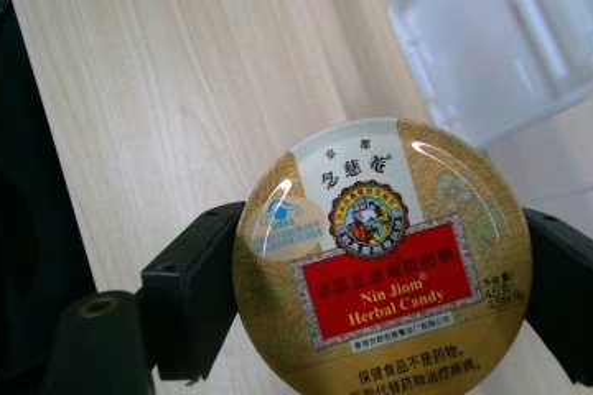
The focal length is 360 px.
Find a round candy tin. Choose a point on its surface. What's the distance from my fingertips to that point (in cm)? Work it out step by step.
Where the fingertips would meet: at (367, 218), depth ≈ 11.2 cm
Round candy tin: at (381, 265), depth ≈ 7.8 cm
Ahead = object depth - fingertip depth = 7.8 - 11.2 = -3.4 cm
Right of the fingertips ≈ 0.0 cm
Down from the fingertips ≈ 0.8 cm
Total distance = √(ahead² + right² + down²) = √((-3.4)² + 0.0² + 0.8²) = 3.5 cm
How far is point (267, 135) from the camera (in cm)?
18.7
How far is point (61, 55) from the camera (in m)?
0.192
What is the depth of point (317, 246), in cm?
7.9
